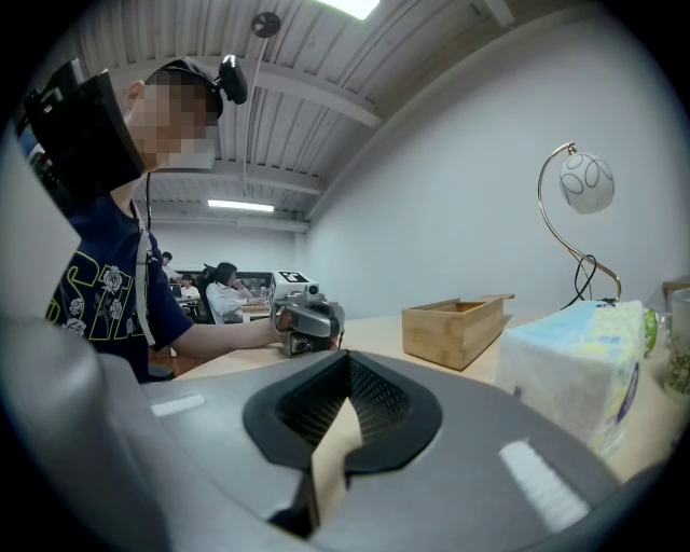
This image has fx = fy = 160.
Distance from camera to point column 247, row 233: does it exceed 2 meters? Yes
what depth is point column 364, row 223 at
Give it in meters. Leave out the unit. 1.86
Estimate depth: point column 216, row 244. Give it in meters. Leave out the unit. 3.16
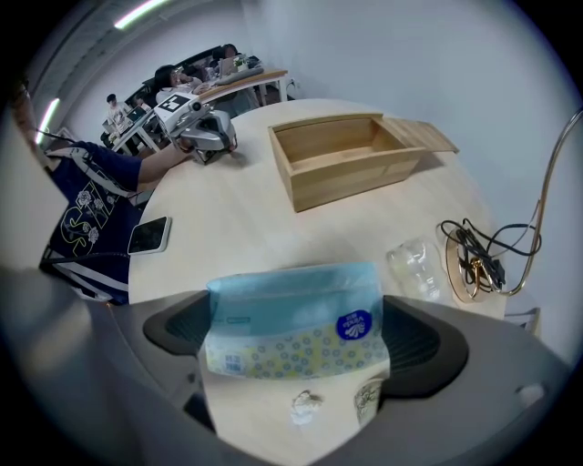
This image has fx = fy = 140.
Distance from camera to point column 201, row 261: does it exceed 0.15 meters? Yes
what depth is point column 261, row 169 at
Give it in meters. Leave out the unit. 0.26
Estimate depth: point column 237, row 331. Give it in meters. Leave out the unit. 0.07
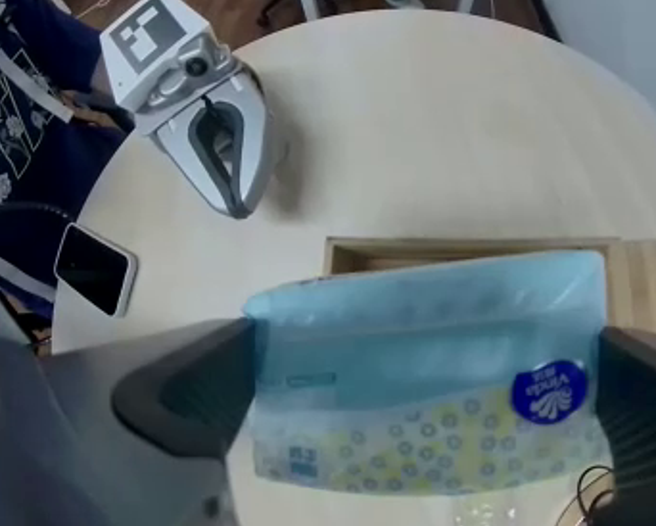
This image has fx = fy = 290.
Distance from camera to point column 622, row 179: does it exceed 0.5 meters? No
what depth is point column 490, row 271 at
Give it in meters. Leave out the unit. 0.07
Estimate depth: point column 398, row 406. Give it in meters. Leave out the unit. 0.08
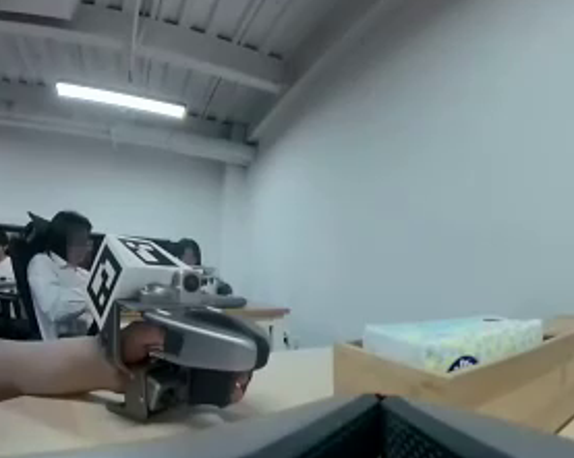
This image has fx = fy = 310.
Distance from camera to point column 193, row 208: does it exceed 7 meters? No
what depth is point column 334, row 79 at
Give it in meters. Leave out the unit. 2.16
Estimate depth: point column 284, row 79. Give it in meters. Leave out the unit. 2.77
